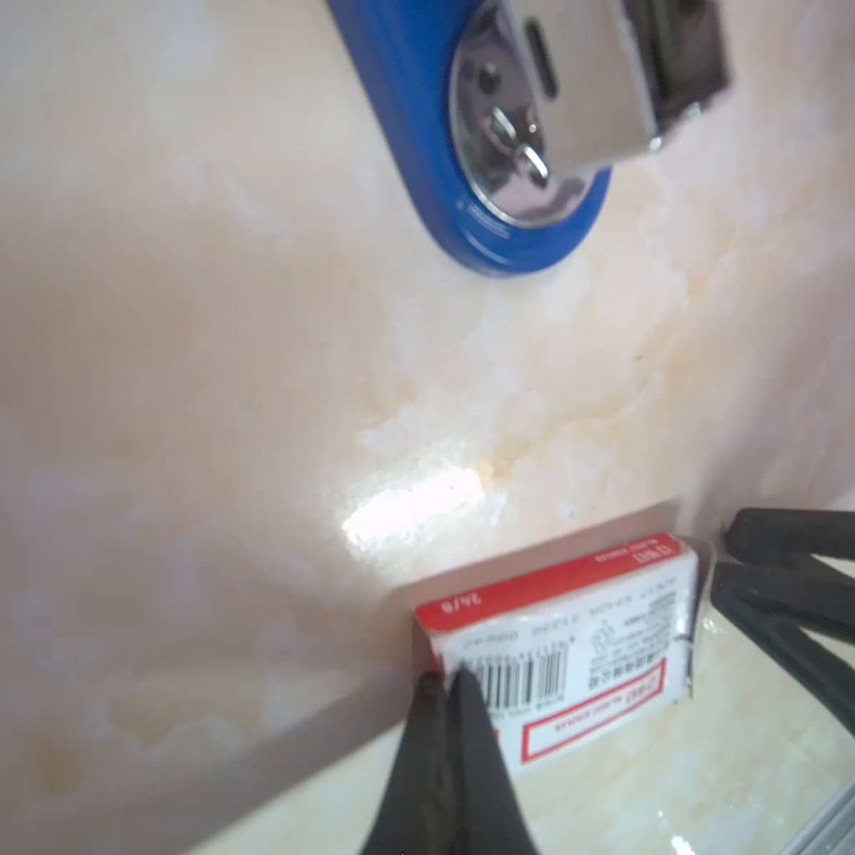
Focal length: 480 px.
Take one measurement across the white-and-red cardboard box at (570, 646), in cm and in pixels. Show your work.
Actual size ≈ 4.0 cm
Opposite edges: (547, 568), (597, 734)
Size in the image = √((597 - 547)² + (734 - 568)²) = 173 px
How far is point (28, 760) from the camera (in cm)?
6.9
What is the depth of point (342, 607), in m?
0.086
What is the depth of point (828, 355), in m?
0.142
